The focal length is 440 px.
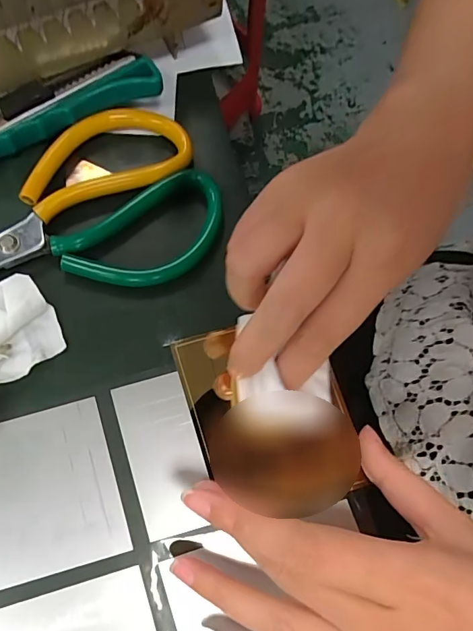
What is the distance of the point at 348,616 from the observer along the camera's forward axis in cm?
15.1

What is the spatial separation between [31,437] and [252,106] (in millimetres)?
1168

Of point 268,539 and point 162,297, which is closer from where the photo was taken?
point 268,539

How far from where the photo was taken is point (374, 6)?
1420 mm

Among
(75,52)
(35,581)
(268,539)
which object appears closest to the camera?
(268,539)

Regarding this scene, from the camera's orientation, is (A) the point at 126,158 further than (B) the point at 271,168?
No

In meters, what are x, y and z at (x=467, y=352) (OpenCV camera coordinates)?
(0.154, 0.031, 0.330)

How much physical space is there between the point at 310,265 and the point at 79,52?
0.622 feet

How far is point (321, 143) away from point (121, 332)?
1088mm

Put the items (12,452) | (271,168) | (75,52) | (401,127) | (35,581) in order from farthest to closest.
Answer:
(271,168) > (75,52) > (401,127) > (12,452) > (35,581)

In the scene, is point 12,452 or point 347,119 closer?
point 12,452

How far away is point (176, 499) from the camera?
208mm

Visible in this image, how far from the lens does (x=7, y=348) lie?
21.6cm

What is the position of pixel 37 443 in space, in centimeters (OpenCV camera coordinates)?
(-10.6, 6.8, 20.8)

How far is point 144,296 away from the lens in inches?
9.57

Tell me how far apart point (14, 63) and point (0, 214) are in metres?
0.078

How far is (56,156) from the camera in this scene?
254 millimetres

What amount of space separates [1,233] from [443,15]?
266 mm

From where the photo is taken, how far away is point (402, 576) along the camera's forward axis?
15.1 centimetres

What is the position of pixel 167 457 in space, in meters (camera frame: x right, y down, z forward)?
(-0.038, 0.075, 0.216)

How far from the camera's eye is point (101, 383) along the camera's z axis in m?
0.222

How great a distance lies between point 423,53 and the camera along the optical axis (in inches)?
10.57

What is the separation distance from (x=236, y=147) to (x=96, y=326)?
102.6 cm
